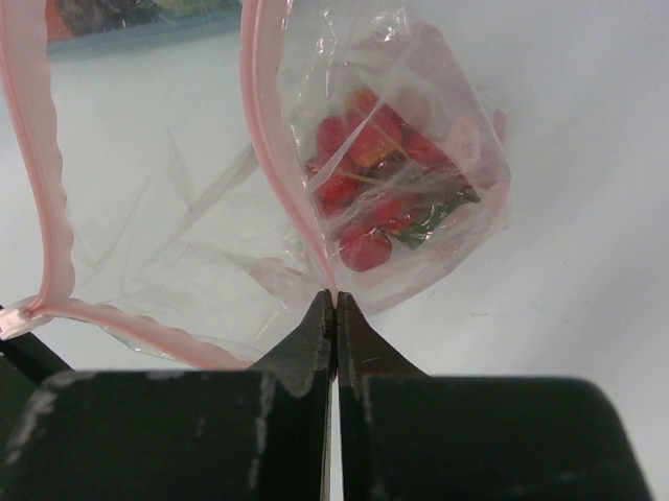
Point (406, 215) from point (40, 81), distance (cm)?
37.5
How distant is point (45, 25) from point (283, 440) (cm)?
47.4
What's the length of the vector from point (508, 334) to point (416, 118) (cm)?
20.0
Relative to the camera, is point (283, 440) farther off than point (508, 334)? Return a boolean.
False
From the camera, how far is point (40, 81) (cm)?
40.0
For my depth test, please say which of point (159, 136) and point (416, 118) is the farther object.
point (159, 136)
How far does point (45, 25) lie from the point of view of this shot (cm)?
37.5
